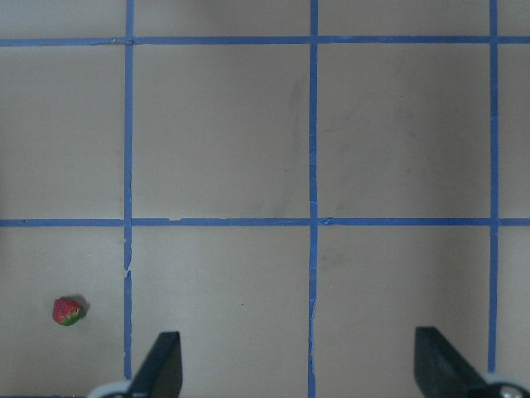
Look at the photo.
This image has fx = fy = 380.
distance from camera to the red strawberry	48.6 centimeters
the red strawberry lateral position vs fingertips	left by 26.5 centimeters
